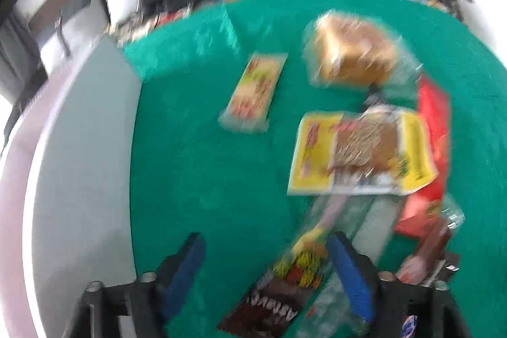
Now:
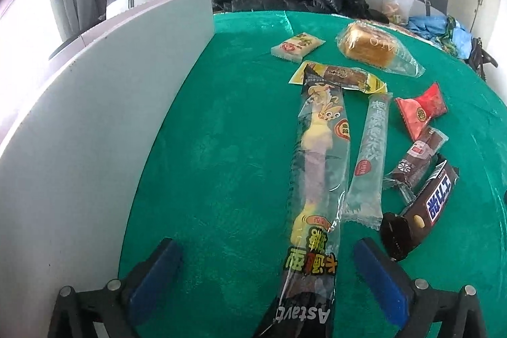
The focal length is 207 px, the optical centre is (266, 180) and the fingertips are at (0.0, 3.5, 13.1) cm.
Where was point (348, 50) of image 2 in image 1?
[326, 76]
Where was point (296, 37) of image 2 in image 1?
[249, 74]
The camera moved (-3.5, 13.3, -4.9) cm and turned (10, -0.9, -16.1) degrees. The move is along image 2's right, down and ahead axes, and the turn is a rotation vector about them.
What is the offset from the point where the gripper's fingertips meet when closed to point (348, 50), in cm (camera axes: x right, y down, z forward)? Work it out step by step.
Same point in image 1: (326, 76)
Lens distortion: too large to triangulate
Estimated depth ~ 22.6 cm
Right of the camera ~ 11.3 cm
Down from the camera ~ -17.9 cm
From the fingertips = (right, down, depth) - fingertips = (11.3, -17.9, 22.6) - (0.0, 3.5, 13.1) = (11.3, -21.4, 9.5) cm
Would the fingertips close on that exact spot? no
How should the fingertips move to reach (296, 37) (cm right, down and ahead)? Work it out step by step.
Same point in image 1: (249, 74)
Lens distortion: too large to triangulate
Estimated depth ~ 23.4 cm
Right of the camera ~ 4.2 cm
Down from the camera ~ -19.8 cm
From the fingertips = (right, down, depth) - fingertips = (4.2, -19.8, 23.4) - (0.0, 3.5, 13.1) = (4.2, -23.3, 10.3) cm
Would the fingertips close on that exact spot? no
